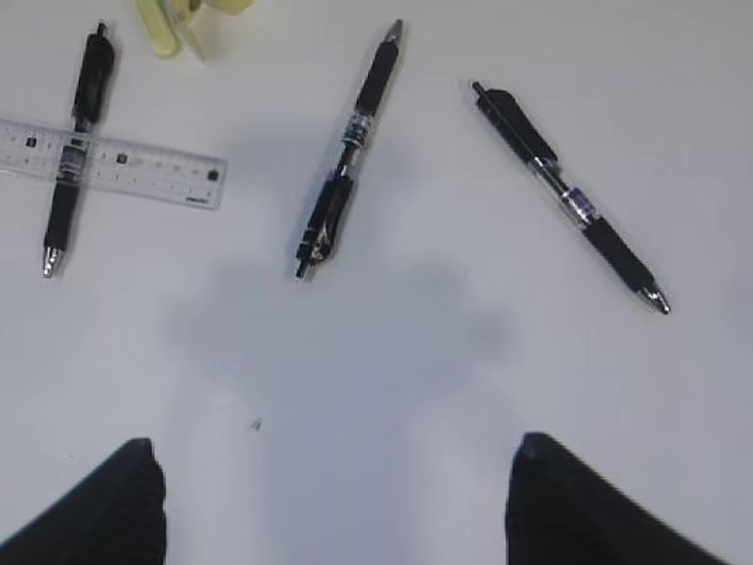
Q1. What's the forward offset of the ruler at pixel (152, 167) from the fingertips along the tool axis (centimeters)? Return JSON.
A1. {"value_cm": 27.6}

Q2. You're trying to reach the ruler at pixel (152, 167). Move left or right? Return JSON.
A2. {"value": "left"}

